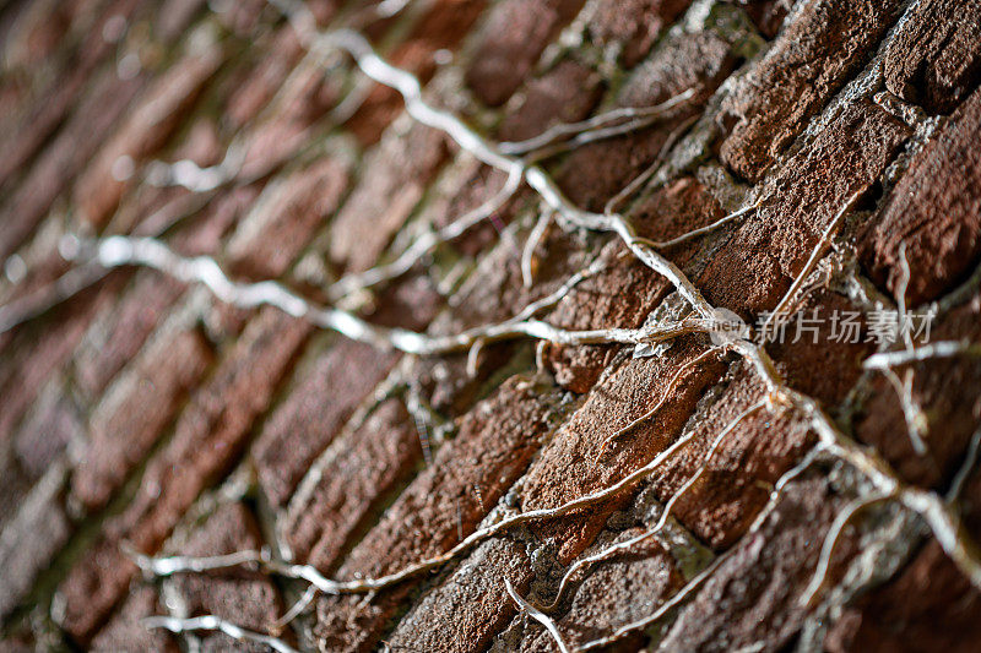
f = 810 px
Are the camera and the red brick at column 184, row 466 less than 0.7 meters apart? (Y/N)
Y.

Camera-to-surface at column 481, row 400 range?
0.370 meters.

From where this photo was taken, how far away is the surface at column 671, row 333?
0.327 meters.

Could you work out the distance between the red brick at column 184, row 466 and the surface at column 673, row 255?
0.269 meters.

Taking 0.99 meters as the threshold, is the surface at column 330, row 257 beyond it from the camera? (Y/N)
N.

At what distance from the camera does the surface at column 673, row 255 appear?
0.349 meters.

